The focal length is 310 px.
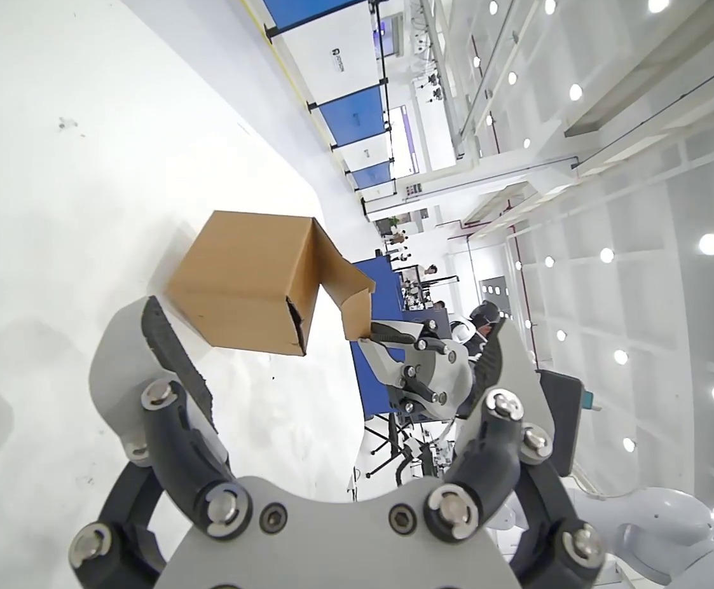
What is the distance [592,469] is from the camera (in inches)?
230.37

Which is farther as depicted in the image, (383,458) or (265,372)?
(383,458)

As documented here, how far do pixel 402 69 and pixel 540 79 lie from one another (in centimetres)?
251.1

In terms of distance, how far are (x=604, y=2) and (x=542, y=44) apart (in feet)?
4.240

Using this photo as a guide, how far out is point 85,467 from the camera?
0.427 ft

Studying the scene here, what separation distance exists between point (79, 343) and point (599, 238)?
6.880 meters

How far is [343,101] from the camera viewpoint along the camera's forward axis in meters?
4.187

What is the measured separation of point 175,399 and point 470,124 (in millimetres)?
7929

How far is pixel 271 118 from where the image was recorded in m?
2.680

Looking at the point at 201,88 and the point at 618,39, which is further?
the point at 618,39

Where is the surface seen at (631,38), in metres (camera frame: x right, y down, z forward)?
(3.355, -3.132, 3.570)

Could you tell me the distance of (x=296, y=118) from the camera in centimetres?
352.5

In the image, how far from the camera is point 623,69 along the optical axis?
3808 mm

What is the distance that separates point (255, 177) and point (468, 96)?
25.391ft

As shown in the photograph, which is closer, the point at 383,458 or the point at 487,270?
the point at 383,458

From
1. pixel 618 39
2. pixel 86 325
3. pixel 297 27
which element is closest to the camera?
pixel 86 325

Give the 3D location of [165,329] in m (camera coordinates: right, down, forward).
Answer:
(-0.058, 0.010, 0.087)

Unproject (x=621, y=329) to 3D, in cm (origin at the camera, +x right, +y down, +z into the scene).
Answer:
(445.8, 57.7, 514.1)

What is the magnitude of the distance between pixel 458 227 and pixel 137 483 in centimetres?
779.0

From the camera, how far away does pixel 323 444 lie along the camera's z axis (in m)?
0.449

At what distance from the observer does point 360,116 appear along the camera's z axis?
4.586 m

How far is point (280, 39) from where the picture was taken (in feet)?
9.904

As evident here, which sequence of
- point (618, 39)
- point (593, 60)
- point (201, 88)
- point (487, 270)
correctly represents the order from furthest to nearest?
point (487, 270), point (593, 60), point (618, 39), point (201, 88)
